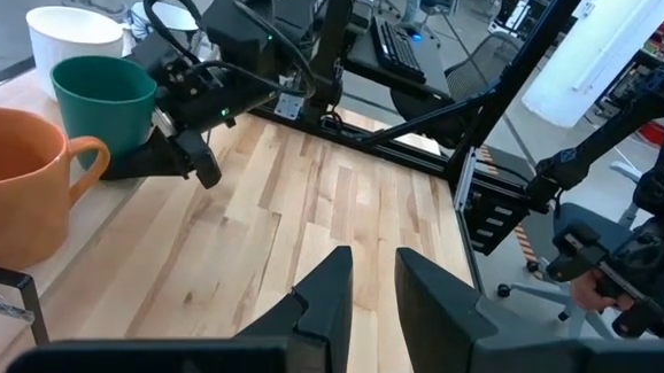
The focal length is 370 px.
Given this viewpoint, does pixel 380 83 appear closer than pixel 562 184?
No

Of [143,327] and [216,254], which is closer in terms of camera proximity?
[143,327]

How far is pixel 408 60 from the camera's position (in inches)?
47.42

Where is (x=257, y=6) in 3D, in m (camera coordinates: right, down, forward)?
(-0.071, -0.172, 0.361)

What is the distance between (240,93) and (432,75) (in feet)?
3.165

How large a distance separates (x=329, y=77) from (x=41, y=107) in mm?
480

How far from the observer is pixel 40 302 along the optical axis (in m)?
0.281

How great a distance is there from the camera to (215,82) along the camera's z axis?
0.379 metres

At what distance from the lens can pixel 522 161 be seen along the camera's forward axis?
3177 mm

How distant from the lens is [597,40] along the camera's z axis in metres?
3.625

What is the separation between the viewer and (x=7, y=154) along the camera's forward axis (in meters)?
0.292

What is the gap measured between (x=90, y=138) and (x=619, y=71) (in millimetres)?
4850

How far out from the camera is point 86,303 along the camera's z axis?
42.6cm

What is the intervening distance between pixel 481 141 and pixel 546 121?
405.9 cm

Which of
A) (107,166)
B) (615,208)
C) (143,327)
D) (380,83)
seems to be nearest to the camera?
(107,166)

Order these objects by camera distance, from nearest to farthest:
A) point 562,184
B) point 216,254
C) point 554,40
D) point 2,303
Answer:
point 2,303 < point 216,254 < point 554,40 < point 562,184

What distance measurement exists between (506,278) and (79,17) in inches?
79.46

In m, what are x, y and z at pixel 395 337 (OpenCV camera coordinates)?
(0.091, 0.216, 0.519)

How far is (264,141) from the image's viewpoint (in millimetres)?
780

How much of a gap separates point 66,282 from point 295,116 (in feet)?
1.794

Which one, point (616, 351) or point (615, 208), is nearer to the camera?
point (616, 351)

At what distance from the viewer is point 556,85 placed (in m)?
3.971

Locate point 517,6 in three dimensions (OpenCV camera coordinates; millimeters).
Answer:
(2192, -2129, 4376)
